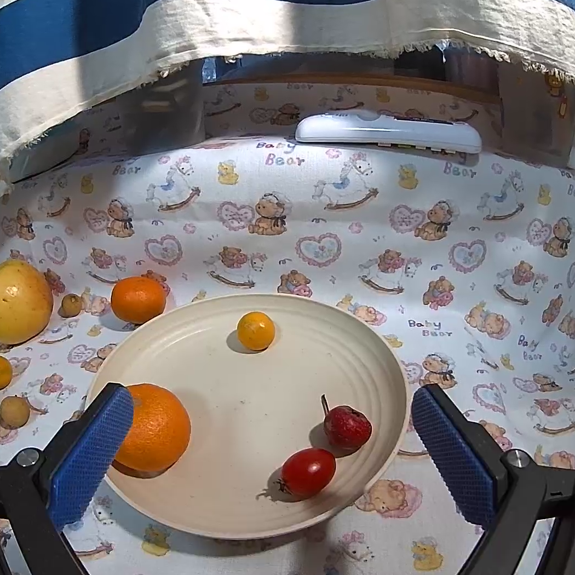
more distant: the small yellow fruit located at (256, 331) or the red cherry tomato located at (309, 471)	The small yellow fruit.
the white remote located at (389, 136)-the small red stemmed fruit located at (348, 427) closer to camera	The small red stemmed fruit.
true width of the small yellow fruit located at (256, 331)	2.8 centimeters.
foreground pick, the tiny brown fruit located at (71, 305) vs the cream plate located at (252, 511)	The cream plate.
